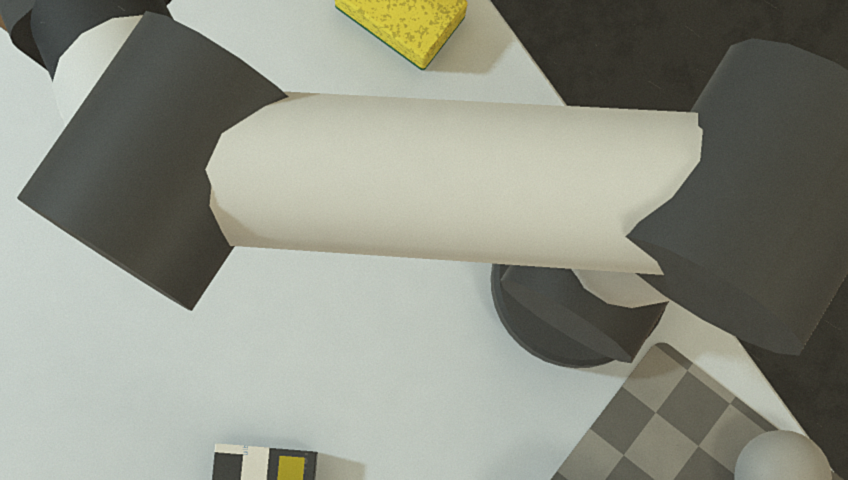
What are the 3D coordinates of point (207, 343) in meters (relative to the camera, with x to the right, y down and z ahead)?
(-0.161, 0.077, 1.119)

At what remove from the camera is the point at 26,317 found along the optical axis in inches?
43.99

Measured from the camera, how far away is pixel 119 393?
3.646 ft

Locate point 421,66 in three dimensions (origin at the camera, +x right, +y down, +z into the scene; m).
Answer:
(-0.002, -0.132, 1.144)

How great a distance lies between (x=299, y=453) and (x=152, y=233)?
43.0cm

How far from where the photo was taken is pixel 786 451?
105.7 centimetres

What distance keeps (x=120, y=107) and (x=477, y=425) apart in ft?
1.649

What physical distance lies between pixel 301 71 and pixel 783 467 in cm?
46.0

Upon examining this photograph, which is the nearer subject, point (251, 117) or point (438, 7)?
point (251, 117)

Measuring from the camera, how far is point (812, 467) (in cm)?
105.4

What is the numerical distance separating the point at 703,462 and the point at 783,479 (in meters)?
0.080

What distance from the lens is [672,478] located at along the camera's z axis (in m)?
1.114

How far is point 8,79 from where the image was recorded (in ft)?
3.753

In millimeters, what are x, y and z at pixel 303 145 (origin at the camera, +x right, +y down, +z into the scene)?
(-55, -43, 685)

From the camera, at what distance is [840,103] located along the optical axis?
650mm

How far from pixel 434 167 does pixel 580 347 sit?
445 millimetres

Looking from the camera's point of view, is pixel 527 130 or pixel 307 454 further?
pixel 307 454

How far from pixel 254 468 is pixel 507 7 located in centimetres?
88.5

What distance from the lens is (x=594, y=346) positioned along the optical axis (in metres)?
0.996

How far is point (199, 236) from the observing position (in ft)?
2.285

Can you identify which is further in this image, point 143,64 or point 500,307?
point 500,307
